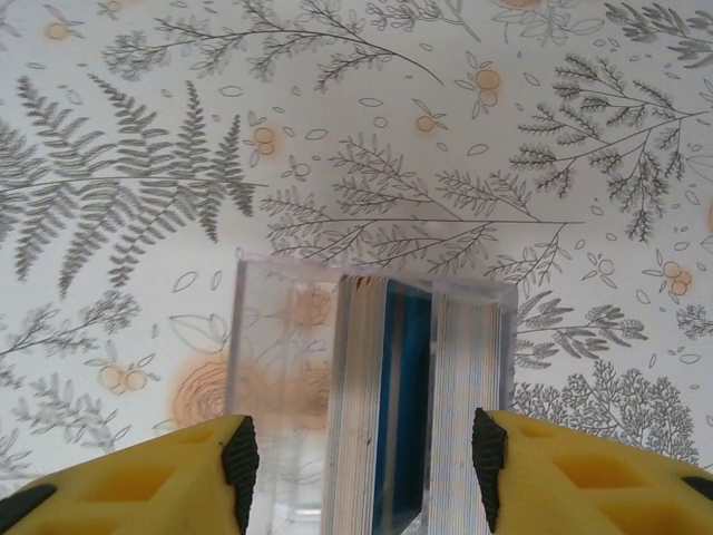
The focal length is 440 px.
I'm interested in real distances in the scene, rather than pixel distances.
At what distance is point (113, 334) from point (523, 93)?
23.0cm

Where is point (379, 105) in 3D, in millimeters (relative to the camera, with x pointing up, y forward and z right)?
(80, 215, 10)

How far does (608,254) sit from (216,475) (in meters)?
0.216

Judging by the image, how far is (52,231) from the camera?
0.188 meters

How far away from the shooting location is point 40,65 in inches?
7.76

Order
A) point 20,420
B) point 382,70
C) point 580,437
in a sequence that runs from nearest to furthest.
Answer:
point 580,437
point 20,420
point 382,70

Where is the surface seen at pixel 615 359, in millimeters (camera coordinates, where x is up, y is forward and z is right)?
(-45, 213, 126)

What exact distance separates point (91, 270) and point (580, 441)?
0.194 metres

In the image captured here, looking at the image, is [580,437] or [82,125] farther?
[82,125]

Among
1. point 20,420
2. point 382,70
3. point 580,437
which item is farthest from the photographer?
point 382,70

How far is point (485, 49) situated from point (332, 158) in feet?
0.335

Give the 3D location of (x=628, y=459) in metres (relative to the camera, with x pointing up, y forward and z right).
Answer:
(-0.030, 0.068, 0.042)

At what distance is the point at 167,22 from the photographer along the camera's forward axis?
0.207m

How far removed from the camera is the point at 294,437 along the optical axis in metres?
0.189

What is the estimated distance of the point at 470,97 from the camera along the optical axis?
222 millimetres

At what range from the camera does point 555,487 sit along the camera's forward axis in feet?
0.198

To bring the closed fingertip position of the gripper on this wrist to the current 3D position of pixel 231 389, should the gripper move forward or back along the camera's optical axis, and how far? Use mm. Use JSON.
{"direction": "forward", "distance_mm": 95}

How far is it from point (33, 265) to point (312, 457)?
146 mm

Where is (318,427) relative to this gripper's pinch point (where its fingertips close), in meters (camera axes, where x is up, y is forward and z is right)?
(-0.035, 0.098, -0.020)

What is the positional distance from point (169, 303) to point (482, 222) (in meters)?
0.150

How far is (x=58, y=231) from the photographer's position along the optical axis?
0.188 m

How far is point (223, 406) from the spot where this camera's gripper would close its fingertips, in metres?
0.114

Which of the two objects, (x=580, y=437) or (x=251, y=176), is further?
(x=251, y=176)

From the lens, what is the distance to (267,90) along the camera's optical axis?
209 mm

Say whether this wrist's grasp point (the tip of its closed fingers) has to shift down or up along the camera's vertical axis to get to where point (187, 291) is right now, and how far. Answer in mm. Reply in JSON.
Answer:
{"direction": "up", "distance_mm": 25}

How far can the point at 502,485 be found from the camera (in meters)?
0.078

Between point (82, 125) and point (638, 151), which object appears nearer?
point (82, 125)
